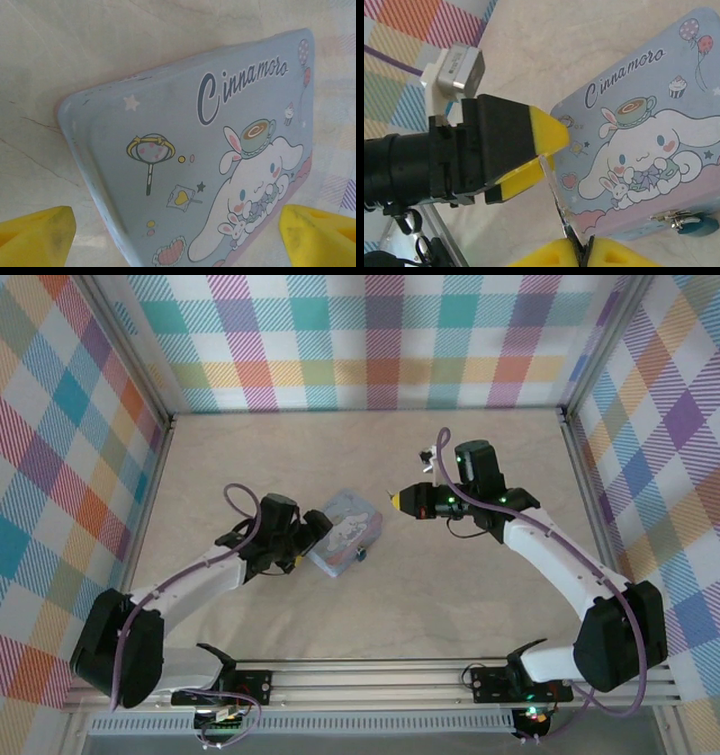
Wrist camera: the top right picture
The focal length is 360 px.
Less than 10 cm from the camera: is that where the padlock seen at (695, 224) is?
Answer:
No.
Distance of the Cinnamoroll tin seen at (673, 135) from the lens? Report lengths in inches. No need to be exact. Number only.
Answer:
9
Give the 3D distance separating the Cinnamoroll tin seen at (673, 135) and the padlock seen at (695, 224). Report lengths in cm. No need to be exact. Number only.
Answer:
8
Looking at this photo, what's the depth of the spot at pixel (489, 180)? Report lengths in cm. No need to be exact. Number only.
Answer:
23
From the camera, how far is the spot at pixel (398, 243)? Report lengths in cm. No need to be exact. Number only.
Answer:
74
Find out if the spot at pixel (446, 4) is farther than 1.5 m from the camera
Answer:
No.
